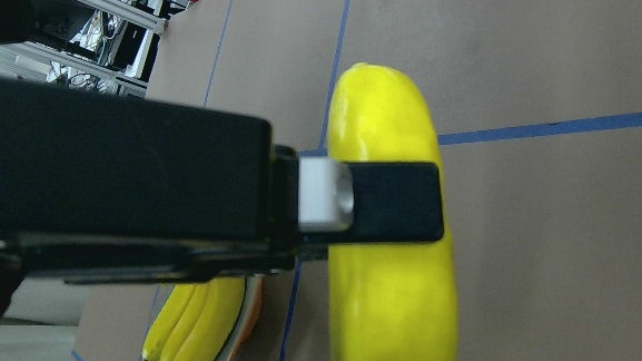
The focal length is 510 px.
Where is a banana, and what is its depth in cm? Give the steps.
Location: (204, 343)
Opposite edges: (195, 326), (225, 340)
Apparent span = √((225 − 195)² + (340 − 326)²) = 33 px
Actual span ≈ 3.7 cm
Distance from the camera = focal length × actual span ÷ apparent span = 510 × 3.7 ÷ 33 = 57.2 cm
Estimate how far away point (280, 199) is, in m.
0.105
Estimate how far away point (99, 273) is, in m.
0.115
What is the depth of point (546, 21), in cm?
43.2
